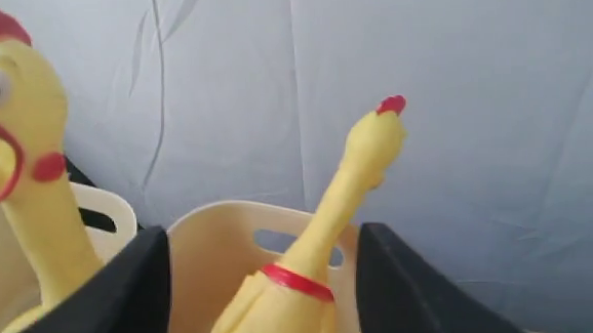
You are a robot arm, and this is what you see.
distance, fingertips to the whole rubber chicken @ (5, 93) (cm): 10.9
